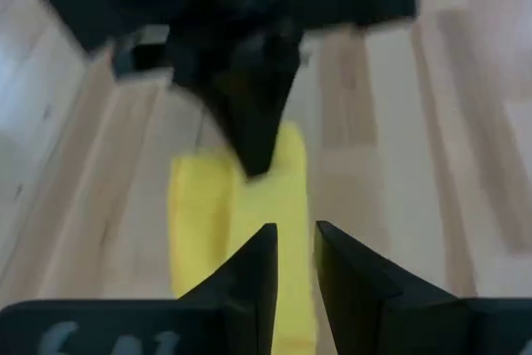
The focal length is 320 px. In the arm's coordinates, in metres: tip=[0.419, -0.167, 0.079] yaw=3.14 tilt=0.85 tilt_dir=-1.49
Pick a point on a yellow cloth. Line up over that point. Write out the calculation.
Yellow cloth: at (221, 206)
Going straight down, the gripper lands at: (298, 281)
Gap right in the picture ~ -0.047 m
Gap up in the picture ~ 0.049 m
Picture right, in the arm's axes = (cos(yaw), sin(yaw)) = (cos(3.14), sin(3.14)) = (-1.000, 0.002)
Picture up, in the arm's axes = (-sin(yaw), cos(yaw)) = (-0.002, -1.000)
Move = gap right * picture right + gap up * picture up = -0.047 * (-1.000, 0.002) + 0.049 * (-0.002, -1.000) = (0.047, -0.049) m
Goal = tip + move = (0.419, -0.167) + (0.047, -0.049) = (0.466, -0.216) m
Length of the move = sqrt(0.047**2 + (-0.049)**2) = 0.068 m
Lined up before the move (within 0.02 m)? 0.068 >= 0.02, so no
